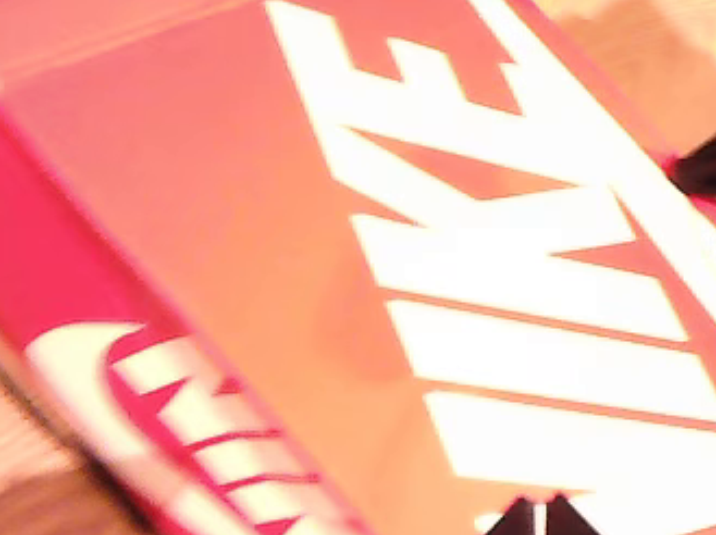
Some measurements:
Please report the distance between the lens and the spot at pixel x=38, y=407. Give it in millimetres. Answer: 364
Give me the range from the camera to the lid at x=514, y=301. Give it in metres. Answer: 0.313
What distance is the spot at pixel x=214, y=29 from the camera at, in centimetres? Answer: 32.4
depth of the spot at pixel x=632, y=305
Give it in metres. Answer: 0.329
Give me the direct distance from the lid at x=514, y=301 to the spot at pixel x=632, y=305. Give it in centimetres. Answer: 4.7
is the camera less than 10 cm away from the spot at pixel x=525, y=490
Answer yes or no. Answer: No.
